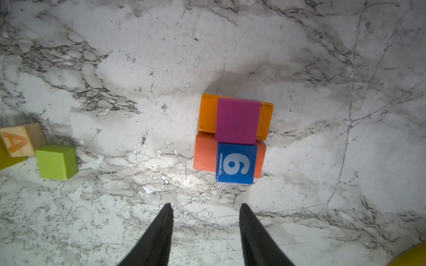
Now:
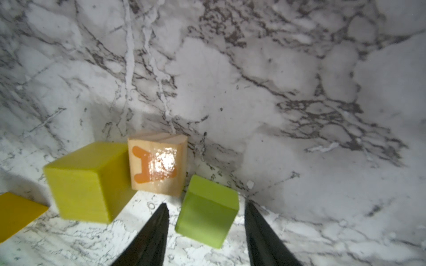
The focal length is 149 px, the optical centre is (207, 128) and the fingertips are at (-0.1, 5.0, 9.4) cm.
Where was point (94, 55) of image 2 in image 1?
out of view
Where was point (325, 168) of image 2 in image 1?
[110, 123]
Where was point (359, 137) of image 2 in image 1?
[115, 103]
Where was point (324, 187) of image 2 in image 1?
[115, 134]
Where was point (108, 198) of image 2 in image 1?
out of view
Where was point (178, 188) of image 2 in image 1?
[32, 150]
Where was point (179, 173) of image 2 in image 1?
[31, 142]
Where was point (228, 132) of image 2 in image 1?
[58, 116]
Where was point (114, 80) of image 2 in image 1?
out of view
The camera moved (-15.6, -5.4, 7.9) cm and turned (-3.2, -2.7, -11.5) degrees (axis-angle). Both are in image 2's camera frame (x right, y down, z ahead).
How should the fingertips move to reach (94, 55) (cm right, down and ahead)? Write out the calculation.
Same point in image 1: out of view, so can't triangulate
Estimated depth ≈ 8.3 cm
Right of the camera ≈ -6.2 cm
Down from the camera ≈ -3.8 cm
From the fingertips = (right, down, depth) − fingertips = (-6.2, -3.8, 8.3) − (-0.1, 5.0, 9.4) = (-6.1, -8.8, -1.1) cm
Between the fingers? no
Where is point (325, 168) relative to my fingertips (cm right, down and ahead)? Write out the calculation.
Same point in image 1: (110, 123)
Lens distortion: small
Corrected for the turn = (110, 123) rotated by (3.2, 2.7, 11.5) degrees = (123, 97)
Shift in x = 123 − 325 = -202 px
Pixels from centre = 123 − 207 = -84 px
Depth = (focal length × move right − pixels from centre × move ahead) / shift = (149 × (-15.6) − (-84) × 7.9) / (-202) = (-2324.4 − (-663.6)) / (-202) = -1660.8 / (-202) = 8.2 cm
Right of the camera = (x − centre x) × depth / focal length = (325 − 207) × 8.2 / 149 = 6.5 cm
Down from the camera = (y − centre y) × depth / focal length = (168 − 128) × 8.2 / 149 = 2.2 cm
From the fingertips = (right, down, depth) − fingertips = (6.5, 2.2, 8.2) − (-0.1, 5.0, 9.4) = (6.6, -2.8, -1.2) cm
Between the fingers? no
